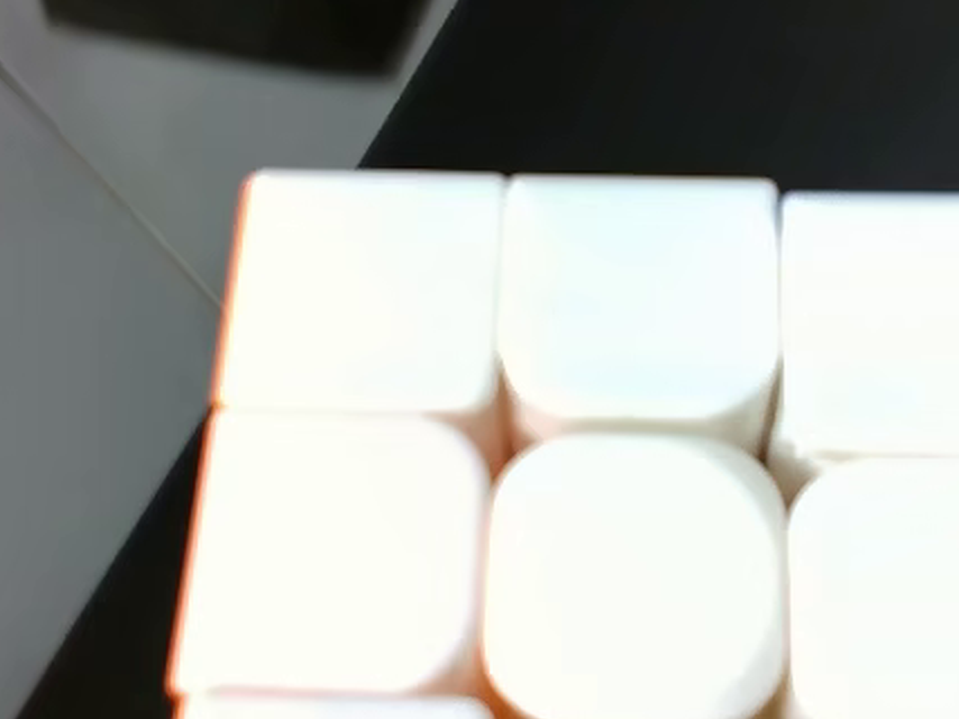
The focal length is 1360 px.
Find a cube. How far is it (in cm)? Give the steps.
Location: (638, 320)
Edge pixels: (499, 312), (775, 314)
Size in pixels = sqrt((775 - 499)^2 + (314 - 312)^2) = 276 px
Actual size ≈ 1.8 cm
Depth = focal length * actual size / size in pixels = 1360 * 1.8 / 276 = 8.9 cm
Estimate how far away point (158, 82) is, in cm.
59.4
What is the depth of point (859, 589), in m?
0.082
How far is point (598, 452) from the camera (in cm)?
8.5
